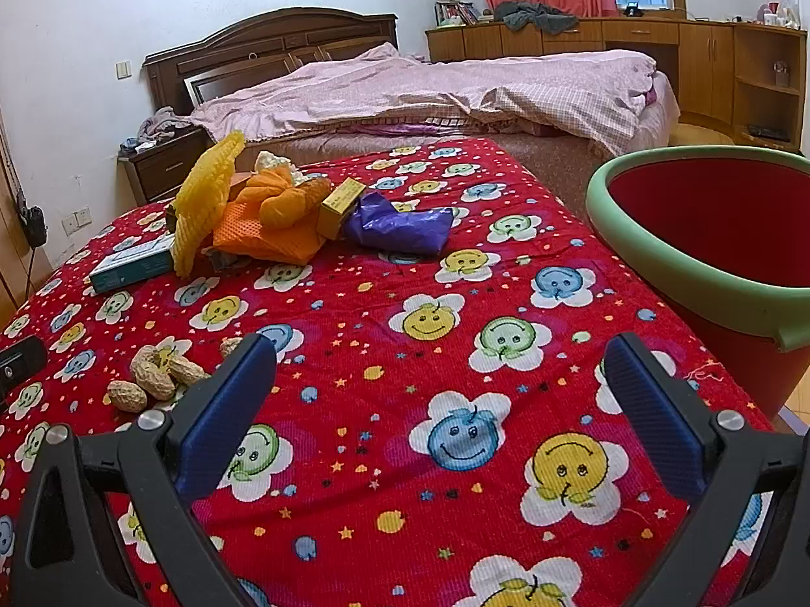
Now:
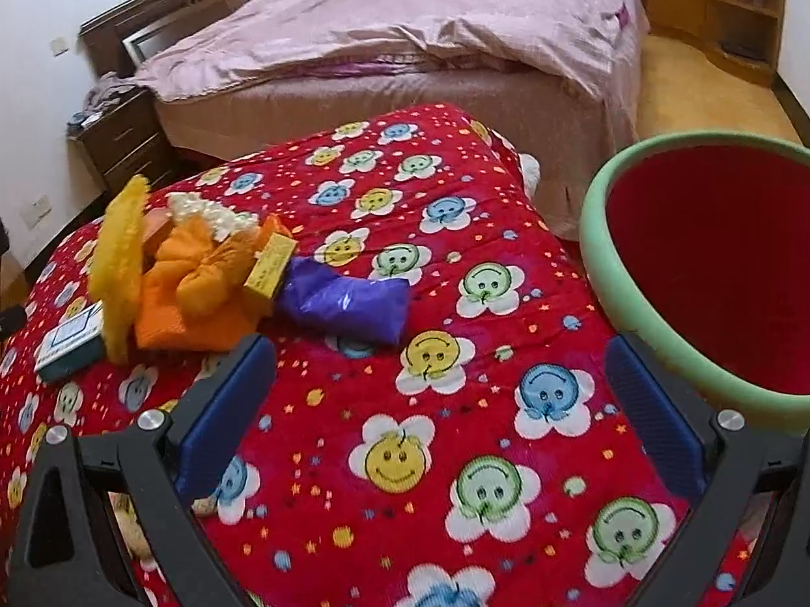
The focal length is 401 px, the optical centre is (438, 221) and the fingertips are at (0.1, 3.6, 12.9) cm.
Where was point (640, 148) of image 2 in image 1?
[641, 154]
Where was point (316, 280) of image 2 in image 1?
[378, 209]
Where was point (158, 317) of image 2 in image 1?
[238, 226]
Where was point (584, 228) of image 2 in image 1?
[589, 192]
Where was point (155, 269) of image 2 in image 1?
[241, 193]
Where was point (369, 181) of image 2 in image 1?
[420, 177]
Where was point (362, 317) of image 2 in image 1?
[414, 230]
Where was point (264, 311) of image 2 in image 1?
[330, 234]
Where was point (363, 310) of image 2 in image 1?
[415, 226]
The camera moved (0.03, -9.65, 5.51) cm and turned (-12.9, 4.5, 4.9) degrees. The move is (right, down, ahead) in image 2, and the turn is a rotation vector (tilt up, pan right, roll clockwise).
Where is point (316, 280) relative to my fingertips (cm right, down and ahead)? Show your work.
In image 1: (378, 209)
Lens distortion: small
Without the rotation = (378, 209) rotated by (12.9, -4.5, -4.9) degrees = (338, 123)
Disparity in y = 123 - 280 = -157 px
Pixels from centre = 123 - 221 = -98 px
Depth = (focal length · move down - pixels from centre · move ahead) / disparity = (401 · (-9.65) - (-98) · 5.51) / (-157) = (-3869.65 - (-539.98)) / (-157) = -3329.67 / (-157) = 21.2 cm
Right of the camera ≈ -6.7 cm
Down from the camera ≈ 3.2 cm
Offset = (right, down, depth) - fingertips = (-6.7, 3.2, 21.2) - (0.1, 3.6, 12.9) = (-6.8, -0.4, 8.3) cm
Between the fingers? no
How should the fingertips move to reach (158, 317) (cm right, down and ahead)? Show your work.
In image 1: (238, 226)
Lens distortion: too large to triangulate
Depth by eye ≈ 18.9 cm
Right of the camera ≈ -16.5 cm
Down from the camera ≈ 5.6 cm
Offset = (right, down, depth) - fingertips = (-16.5, 5.6, 18.9) - (0.1, 3.6, 12.9) = (-16.6, 2.0, 6.0) cm
Between the fingers? no
